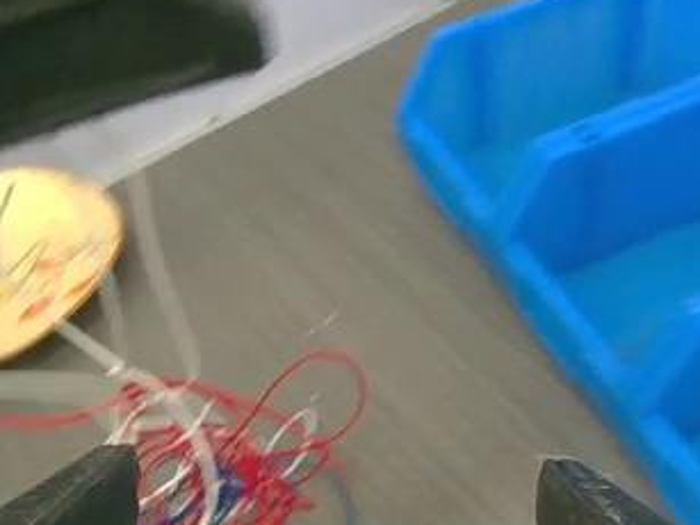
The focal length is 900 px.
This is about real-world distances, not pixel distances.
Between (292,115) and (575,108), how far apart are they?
23.8 centimetres

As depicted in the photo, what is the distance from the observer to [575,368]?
0.54 metres

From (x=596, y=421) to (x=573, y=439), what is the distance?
2.0 centimetres

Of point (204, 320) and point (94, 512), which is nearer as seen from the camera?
point (94, 512)

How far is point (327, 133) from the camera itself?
2.526ft

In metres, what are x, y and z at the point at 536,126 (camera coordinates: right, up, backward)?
(0.152, 0.109, -0.743)

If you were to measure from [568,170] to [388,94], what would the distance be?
0.891ft

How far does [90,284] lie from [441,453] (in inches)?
11.20

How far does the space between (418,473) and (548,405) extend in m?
0.10

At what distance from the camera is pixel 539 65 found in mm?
704

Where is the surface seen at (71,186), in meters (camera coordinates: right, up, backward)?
(-0.222, 0.060, -0.722)

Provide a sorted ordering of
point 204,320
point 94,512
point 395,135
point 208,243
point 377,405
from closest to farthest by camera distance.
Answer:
point 94,512
point 377,405
point 204,320
point 208,243
point 395,135

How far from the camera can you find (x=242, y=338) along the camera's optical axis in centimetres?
62.5

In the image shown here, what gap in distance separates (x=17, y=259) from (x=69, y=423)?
16.6 cm

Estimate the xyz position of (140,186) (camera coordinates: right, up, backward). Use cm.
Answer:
(-17.4, 6.2, -75.3)

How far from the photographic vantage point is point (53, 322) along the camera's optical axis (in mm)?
628

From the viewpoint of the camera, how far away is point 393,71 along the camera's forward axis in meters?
0.82

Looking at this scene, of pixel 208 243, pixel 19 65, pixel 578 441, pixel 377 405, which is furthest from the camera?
pixel 208 243

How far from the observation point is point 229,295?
655 mm

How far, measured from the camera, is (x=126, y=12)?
0.19 meters

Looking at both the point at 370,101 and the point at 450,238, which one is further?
the point at 370,101

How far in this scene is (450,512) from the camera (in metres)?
0.51

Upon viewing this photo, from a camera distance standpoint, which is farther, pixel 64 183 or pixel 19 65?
pixel 64 183
